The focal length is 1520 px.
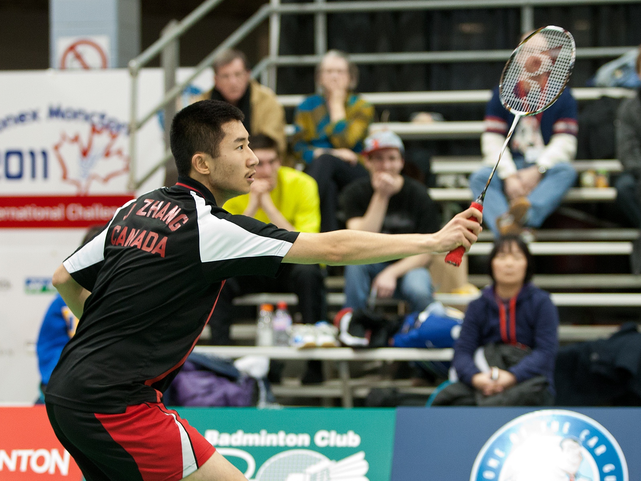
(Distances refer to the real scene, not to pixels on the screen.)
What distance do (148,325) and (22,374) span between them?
8106mm

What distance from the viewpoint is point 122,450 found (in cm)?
454

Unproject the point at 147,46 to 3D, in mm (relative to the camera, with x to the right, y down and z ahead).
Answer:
(-3192, -3568, 28087)

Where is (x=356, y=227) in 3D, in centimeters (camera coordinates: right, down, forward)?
(25, -9, 1060)

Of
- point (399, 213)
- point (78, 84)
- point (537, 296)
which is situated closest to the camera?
point (537, 296)

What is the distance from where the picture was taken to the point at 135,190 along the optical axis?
12426 millimetres

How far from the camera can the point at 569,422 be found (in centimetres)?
712

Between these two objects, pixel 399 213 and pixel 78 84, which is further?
pixel 78 84

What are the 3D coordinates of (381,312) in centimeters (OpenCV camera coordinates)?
(43, 50, 1070)

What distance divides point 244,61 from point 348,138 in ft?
3.56

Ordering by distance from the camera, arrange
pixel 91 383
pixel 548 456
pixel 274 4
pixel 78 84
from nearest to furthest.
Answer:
pixel 91 383 → pixel 548 456 → pixel 78 84 → pixel 274 4

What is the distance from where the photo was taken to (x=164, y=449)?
4.58m

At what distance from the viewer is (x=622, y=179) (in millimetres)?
11674

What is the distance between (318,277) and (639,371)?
7.47 ft

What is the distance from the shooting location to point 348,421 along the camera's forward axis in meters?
7.43

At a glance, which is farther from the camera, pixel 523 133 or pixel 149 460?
pixel 523 133

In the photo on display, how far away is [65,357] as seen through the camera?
4.77 metres

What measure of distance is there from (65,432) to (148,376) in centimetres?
32

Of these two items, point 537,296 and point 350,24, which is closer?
point 537,296

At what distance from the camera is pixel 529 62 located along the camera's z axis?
649 cm

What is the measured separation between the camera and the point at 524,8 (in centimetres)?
1519

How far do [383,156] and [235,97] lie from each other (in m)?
1.54

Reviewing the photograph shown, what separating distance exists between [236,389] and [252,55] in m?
19.1
